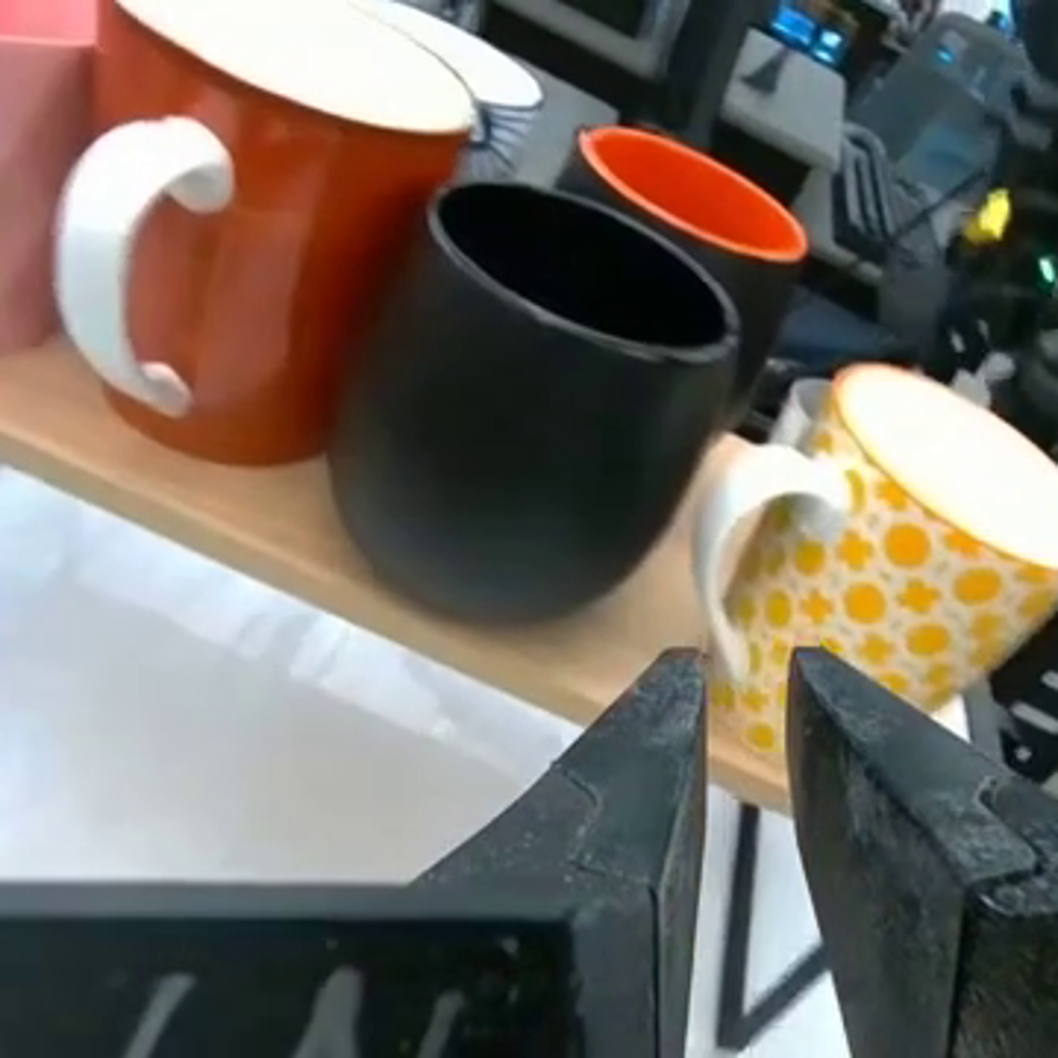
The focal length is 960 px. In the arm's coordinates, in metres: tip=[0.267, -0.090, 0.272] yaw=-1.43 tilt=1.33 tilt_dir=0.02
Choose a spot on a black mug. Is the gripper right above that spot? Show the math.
Black mug: pixel (524, 398)
Where the gripper would land: below the picture
Error right in the picture ≈ -0.028 m
Error up in the picture ≈ 0.124 m
Picture right, in the arm's axes = (cos(yaw), sin(yaw)) = (cos(-1.43), sin(-1.43)) = (0.140, -0.990)
Picture up, in the arm's axes = (-sin(yaw), cos(yaw)) = (0.990, 0.140)
Move = error right * picture right + error up * picture up = -0.028 * (0.140, -0.990) + 0.124 * (0.990, 0.140) = (0.119, 0.045) m
Target = tip + move = (0.267, -0.090) + (0.119, 0.045) = (0.386, -0.045) m
Distance to move = sqrt(0.119^2 + 0.045^2) = 0.127 m
Lined up (within 0.02 m)? 0.127 >= 0.02, so no
